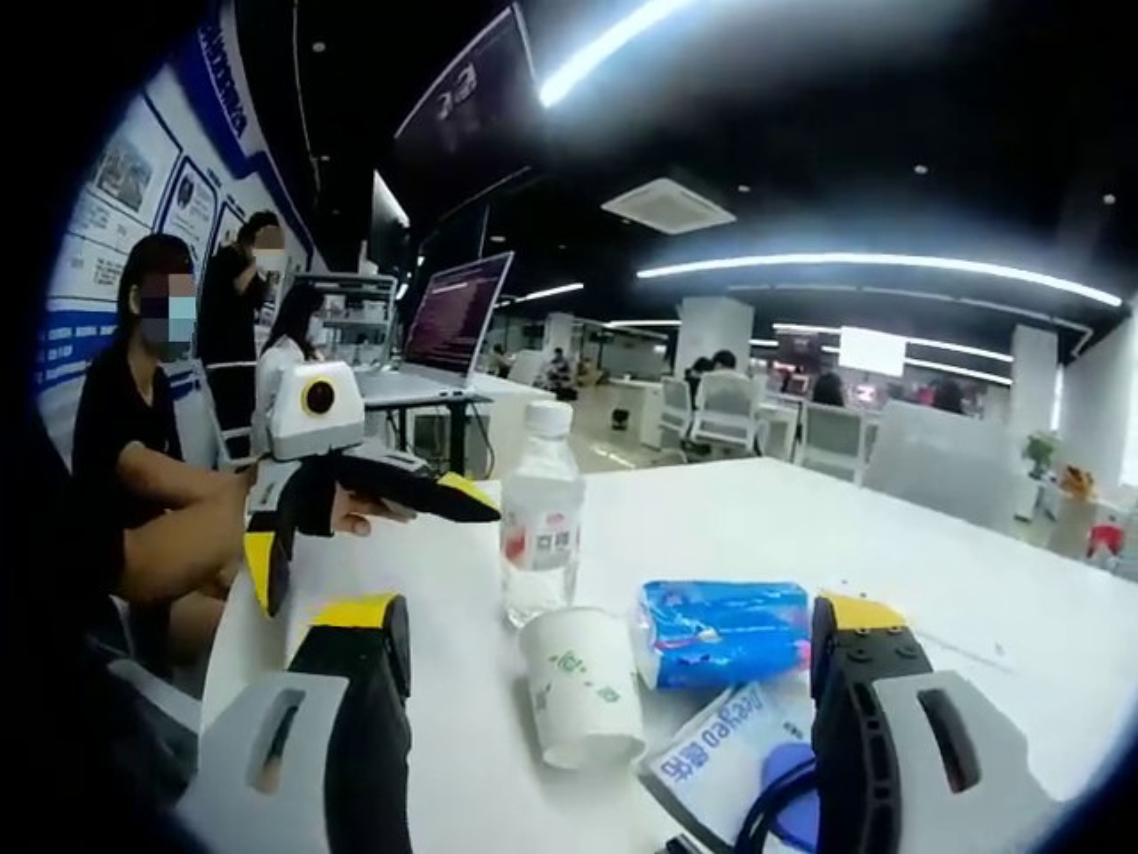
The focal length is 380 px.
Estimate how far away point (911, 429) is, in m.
0.84
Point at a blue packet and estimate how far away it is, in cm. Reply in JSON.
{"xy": [708, 632], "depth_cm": 21.6}
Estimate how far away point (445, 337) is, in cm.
64.0
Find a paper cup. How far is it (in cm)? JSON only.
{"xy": [575, 648], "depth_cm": 17.9}
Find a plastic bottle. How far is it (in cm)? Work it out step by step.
Location: (543, 490)
Edge pixels: (501, 512), (579, 514)
Span in the image = sqrt((579 - 501)^2 + (514 - 512)^2) = 78 px
Real span ≈ 5.3 cm
Distance = focal length * real span / span in the image = 380 * 5.3 / 78 = 25.8 cm
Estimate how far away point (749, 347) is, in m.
4.91
